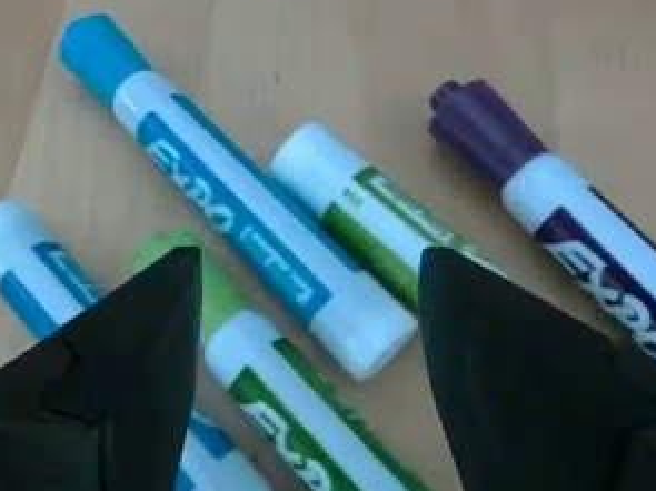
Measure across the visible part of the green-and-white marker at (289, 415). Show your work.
True size ≈ 1.5 cm
Edge pixels: (267, 436), (324, 383)
Size in pixels = √((324 - 267)² + (436 - 383)²) = 78 px
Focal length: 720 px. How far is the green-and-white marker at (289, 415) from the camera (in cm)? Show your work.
Distance = focal length · true size / size in pixels = 720 · 1.5 / 78 = 13.8 cm
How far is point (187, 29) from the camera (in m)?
0.209
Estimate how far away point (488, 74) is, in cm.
18.8
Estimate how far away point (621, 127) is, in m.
0.175
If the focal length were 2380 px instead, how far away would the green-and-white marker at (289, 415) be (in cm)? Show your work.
Distance = focal length · true size / size in pixels = 2380 · 1.5 / 78 = 45.8 cm
